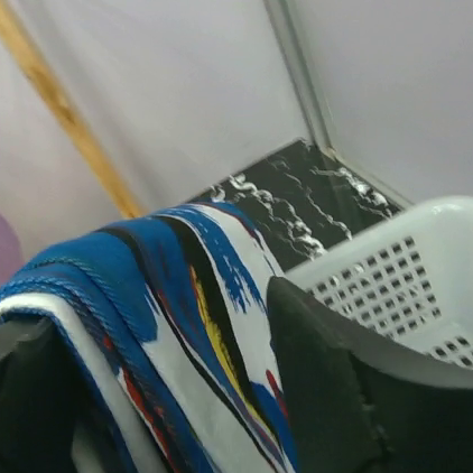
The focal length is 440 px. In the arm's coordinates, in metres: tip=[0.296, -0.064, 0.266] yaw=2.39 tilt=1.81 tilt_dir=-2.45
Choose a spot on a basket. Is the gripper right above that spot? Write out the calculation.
Basket: pixel (441, 279)
Going straight down, the gripper lands at: (179, 288)
Gap right in the image: about 0.124 m
Gap up in the image: about 0.144 m
Image right, in the arm's axes = (cos(yaw), sin(yaw)) = (cos(2.39), sin(2.39)) = (-0.731, 0.683)
Image up, in the arm's axes = (-sin(yaw), cos(yaw)) = (-0.683, -0.731)
Move = gap right * image right + gap up * image up = 0.124 * (-0.731, 0.683) + 0.144 * (-0.683, -0.731) = (-0.189, -0.021) m
Target = tip + move = (0.296, -0.064) + (-0.189, -0.021) = (0.107, -0.085) m
Length of the move = sqrt((-0.189)^2 + (-0.021)^2) = 0.190 m
Lined up (within 0.02 m)? 0.190 >= 0.02, so no
